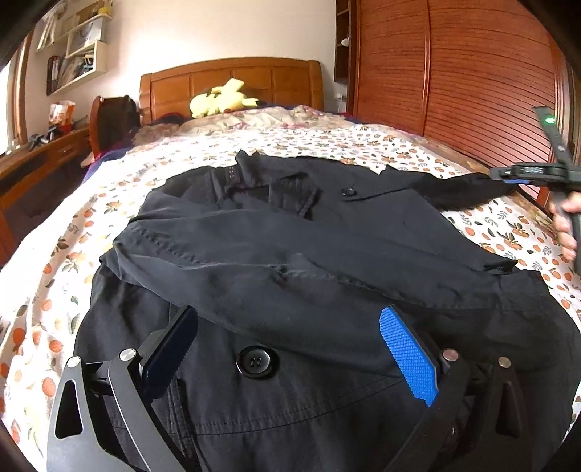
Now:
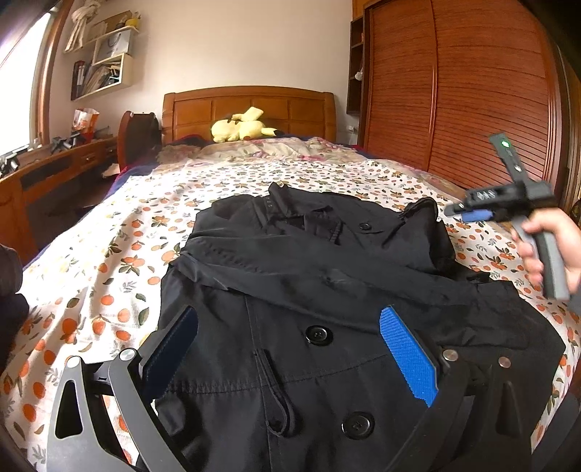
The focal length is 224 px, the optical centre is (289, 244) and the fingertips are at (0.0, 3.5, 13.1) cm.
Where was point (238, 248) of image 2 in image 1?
[175, 232]
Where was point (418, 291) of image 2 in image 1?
[420, 286]
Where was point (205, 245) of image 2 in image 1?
[138, 232]
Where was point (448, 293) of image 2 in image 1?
[461, 288]
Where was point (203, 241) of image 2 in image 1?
[137, 226]
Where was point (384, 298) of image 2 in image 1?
[359, 301]
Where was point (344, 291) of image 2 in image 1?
[297, 291]
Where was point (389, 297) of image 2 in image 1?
[369, 300]
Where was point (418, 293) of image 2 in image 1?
[420, 289]
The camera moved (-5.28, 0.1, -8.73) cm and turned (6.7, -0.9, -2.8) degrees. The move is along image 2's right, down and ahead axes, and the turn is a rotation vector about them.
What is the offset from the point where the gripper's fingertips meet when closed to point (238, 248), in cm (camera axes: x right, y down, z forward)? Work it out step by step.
Same point in image 1: (175, 232)
Lens distortion: too large to triangulate
Depth ≈ 33.0 cm
Right of the camera ≈ -7.7 cm
Down from the camera ≈ 0.6 cm
From the fingertips = (right, down, depth) − fingertips = (-7.7, 0.6, 33.0) − (0.0, 3.5, 13.1) = (-7.7, -2.9, 19.9) cm
Would closing now pinch that exact spot? no
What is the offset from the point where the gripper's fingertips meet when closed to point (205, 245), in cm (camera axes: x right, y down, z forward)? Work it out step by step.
Same point in image 1: (138, 232)
Lens distortion: too large to triangulate
Depth ≈ 31.8 cm
Right of the camera ≈ -12.5 cm
Down from the camera ≈ 0.2 cm
From the fingertips = (right, down, depth) − fingertips = (-12.5, 0.2, 31.8) − (0.0, 3.5, 13.1) = (-12.5, -3.3, 18.7) cm
Would closing now pinch that exact spot? no
